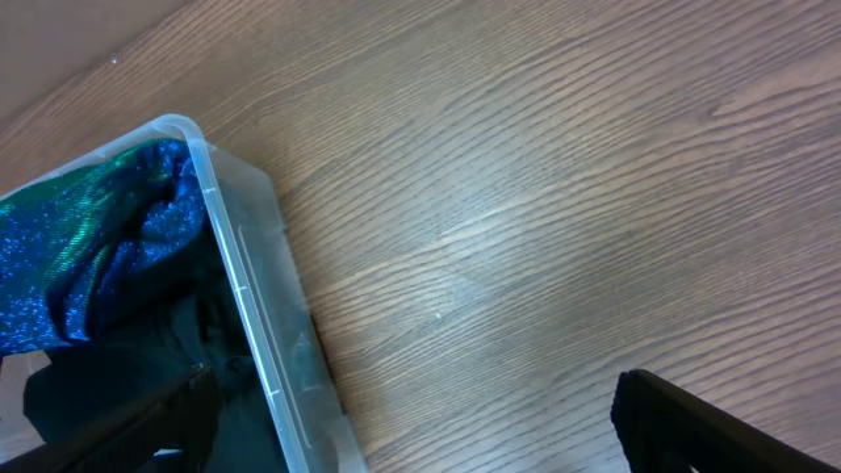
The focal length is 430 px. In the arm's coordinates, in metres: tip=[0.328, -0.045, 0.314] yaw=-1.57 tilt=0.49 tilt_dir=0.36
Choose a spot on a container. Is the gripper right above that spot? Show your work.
Container: at (319, 446)
Where the gripper would land: (481, 280)
Error right in the picture: about -0.130 m
Error up in the picture: about -0.135 m
Picture right, in the arm's axes = (cos(yaw), sin(yaw)) = (cos(-1.57), sin(-1.57)) = (0.001, -1.000)
Picture up, in the arm's axes = (-sin(yaw), cos(yaw)) = (1.000, 0.001)
Move = error right * picture right + error up * picture up = -0.130 * (0.001, -1.000) + (-0.135) * (1.000, 0.001) = (-0.135, 0.130) m
New position = tip + move = (0.328, -0.045) + (-0.135, 0.130) = (0.193, 0.085) m
Distance to move = sqrt((-0.135)^2 + 0.130^2) = 0.187 m
Lined up (within 0.02 m)? 0.187 >= 0.02, so no
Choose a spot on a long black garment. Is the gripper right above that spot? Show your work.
Long black garment: at (181, 333)
Where the gripper would land: (481, 280)
Error right in the picture: about -0.251 m
Error up in the picture: about -0.043 m
Picture right, in the arm's axes = (cos(yaw), sin(yaw)) = (cos(-1.57), sin(-1.57)) = (0.001, -1.000)
Picture up, in the arm's axes = (-sin(yaw), cos(yaw)) = (1.000, 0.001)
Move = error right * picture right + error up * picture up = -0.251 * (0.001, -1.000) + (-0.043) * (1.000, 0.001) = (-0.043, 0.251) m
New position = tip + move = (0.328, -0.045) + (-0.043, 0.251) = (0.285, 0.206) m
Distance to move = sqrt((-0.043)^2 + 0.251^2) = 0.255 m
Lined up (within 0.02 m)? 0.255 >= 0.02, so no
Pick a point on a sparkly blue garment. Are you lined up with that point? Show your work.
Sparkly blue garment: at (97, 222)
Where the gripper would land: (481, 280)
Error right in the picture: about -0.287 m
Error up in the picture: about 0.049 m
Picture right, in the arm's axes = (cos(yaw), sin(yaw)) = (cos(-1.57), sin(-1.57)) = (0.001, -1.000)
Picture up, in the arm's axes = (-sin(yaw), cos(yaw)) = (1.000, 0.001)
Move = error right * picture right + error up * picture up = -0.287 * (0.001, -1.000) + 0.049 * (1.000, 0.001) = (0.049, 0.287) m
New position = tip + move = (0.328, -0.045) + (0.049, 0.287) = (0.377, 0.242) m
Distance to move = sqrt(0.049^2 + 0.287^2) = 0.291 m
Lined up (within 0.02 m)? 0.291 >= 0.02, so no
